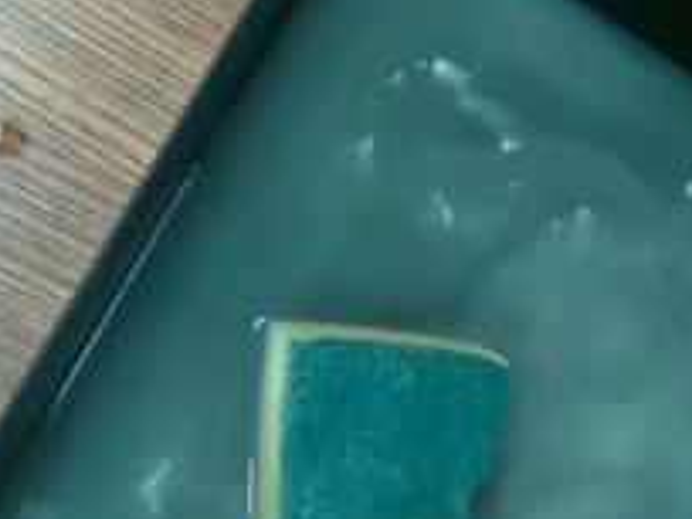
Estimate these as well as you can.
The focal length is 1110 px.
Measured in 3D, the distance from the point at (x=483, y=300) to the point at (x=137, y=452) is 9.4 centimeters.
The point at (x=483, y=300) appears at a camera distance of 28.6 centimeters.
The distance from the camera to the point at (x=11, y=486) comes out to 26.4 centimeters.
Looking through the camera, the point at (x=683, y=103) is about 29.7 centimeters away.
The point at (x=11, y=486) and the point at (x=683, y=103) sit about 19.8 centimeters from each other.
Along the camera's viewing axis, the point at (x=683, y=296) is 29.6 centimeters out.
